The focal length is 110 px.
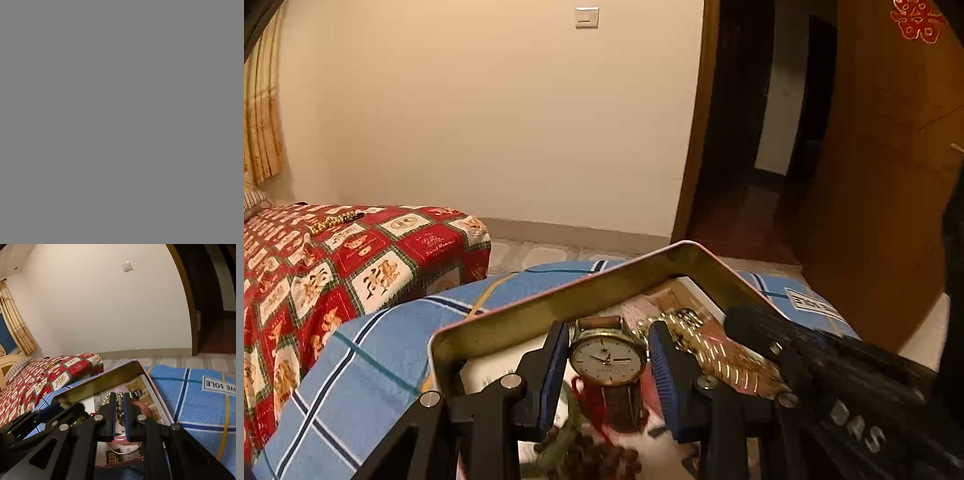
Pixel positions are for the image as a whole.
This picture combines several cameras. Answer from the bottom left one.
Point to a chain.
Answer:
(119, 403)

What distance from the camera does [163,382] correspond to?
0.590ft

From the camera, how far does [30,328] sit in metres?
1.653

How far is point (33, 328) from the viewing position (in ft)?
5.594

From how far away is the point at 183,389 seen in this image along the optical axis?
0.152 meters

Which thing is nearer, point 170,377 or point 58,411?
point 58,411

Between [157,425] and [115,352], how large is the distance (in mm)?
1504

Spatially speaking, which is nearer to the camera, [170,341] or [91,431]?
[91,431]

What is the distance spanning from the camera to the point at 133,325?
3.869 ft

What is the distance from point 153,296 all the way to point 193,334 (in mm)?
546

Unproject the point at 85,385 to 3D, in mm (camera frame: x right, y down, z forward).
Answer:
(-63, 44, 205)

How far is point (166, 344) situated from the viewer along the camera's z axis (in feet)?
3.754

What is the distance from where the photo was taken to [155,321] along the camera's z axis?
1039 mm

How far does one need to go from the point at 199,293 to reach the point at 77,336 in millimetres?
2589

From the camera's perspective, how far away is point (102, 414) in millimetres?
83

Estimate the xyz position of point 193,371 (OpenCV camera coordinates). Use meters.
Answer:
(0.139, 0.015, 0.172)

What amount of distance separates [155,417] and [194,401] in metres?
0.062

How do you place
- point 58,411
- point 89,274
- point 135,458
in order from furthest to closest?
point 89,274, point 58,411, point 135,458
